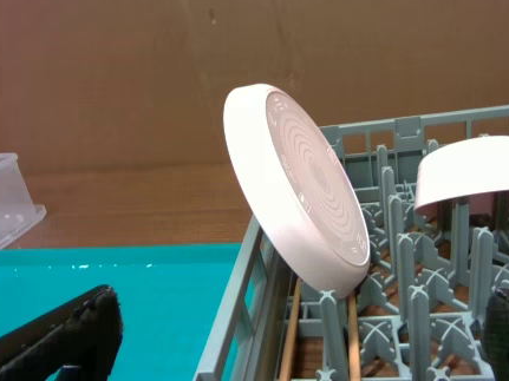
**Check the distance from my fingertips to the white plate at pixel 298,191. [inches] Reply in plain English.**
It measures 5.9 in.

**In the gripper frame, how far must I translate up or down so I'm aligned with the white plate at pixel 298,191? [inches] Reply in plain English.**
Shift 1.7 in down.

